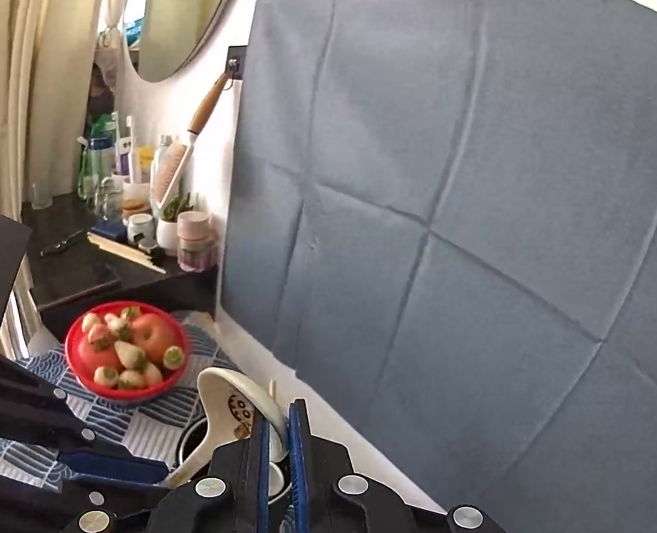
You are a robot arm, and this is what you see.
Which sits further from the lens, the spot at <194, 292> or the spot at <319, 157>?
the spot at <194, 292>
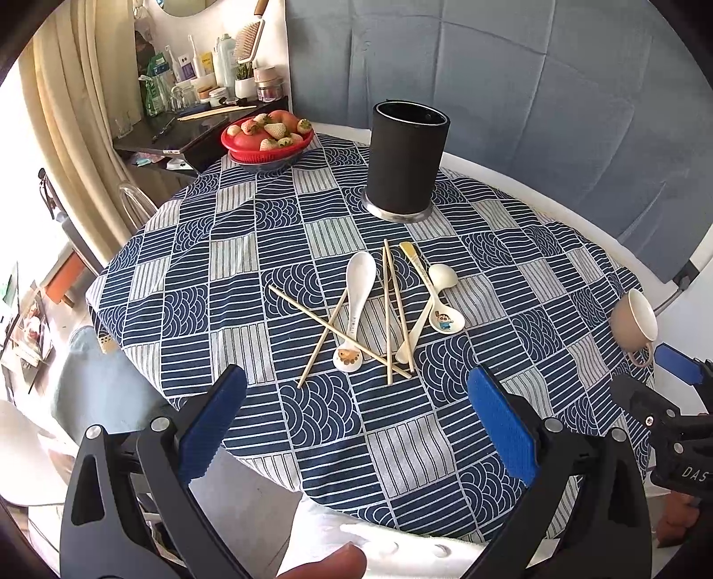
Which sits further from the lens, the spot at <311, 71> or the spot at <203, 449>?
the spot at <311, 71>
